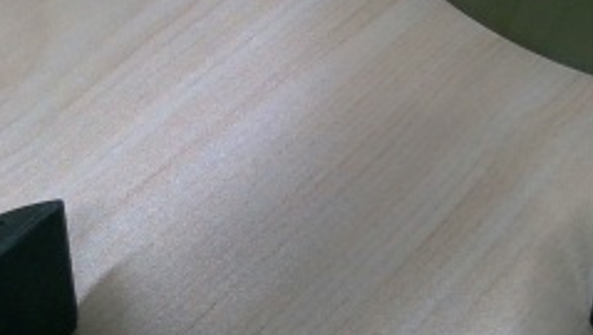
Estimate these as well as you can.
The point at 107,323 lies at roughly 3.8 inches from the camera.
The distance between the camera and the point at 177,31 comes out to 5.0 inches.
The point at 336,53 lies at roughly 4.9 inches from the camera.
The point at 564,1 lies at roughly 4.4 inches from the camera.
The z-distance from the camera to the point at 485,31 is 5.1 inches.
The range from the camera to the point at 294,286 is 3.9 inches.
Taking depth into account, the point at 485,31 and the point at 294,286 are 3.0 inches apart.
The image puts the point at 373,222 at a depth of 4.2 inches.
